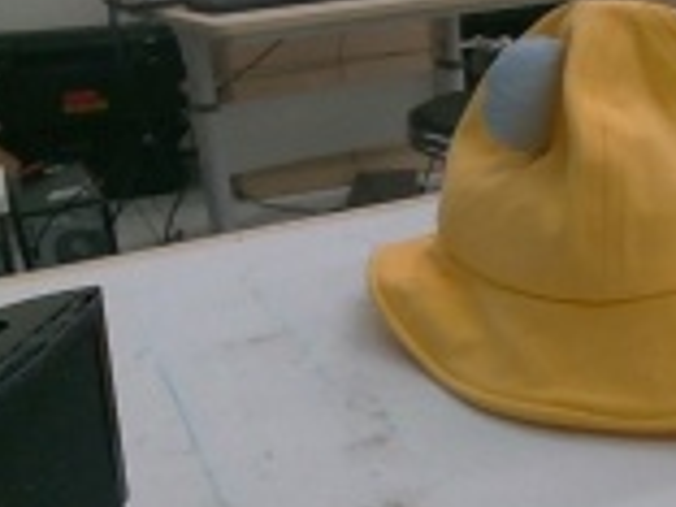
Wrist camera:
| the hat at (626,231) distance from lens | 11.6 inches |
| real distance the hat at (626,231) to the surface at (71,145) | 106.3 inches |
| the surface at (613,387) depth estimate | 11.7 inches |
| camera range to the surface at (604,296) | 11.8 inches |
| the surface at (327,257) observed depth | 18.6 inches |
| the surface at (71,145) minus the surface at (496,340) depth | 99.1 inches |
| camera-to-surface at (10,197) distance | 67.6 inches |
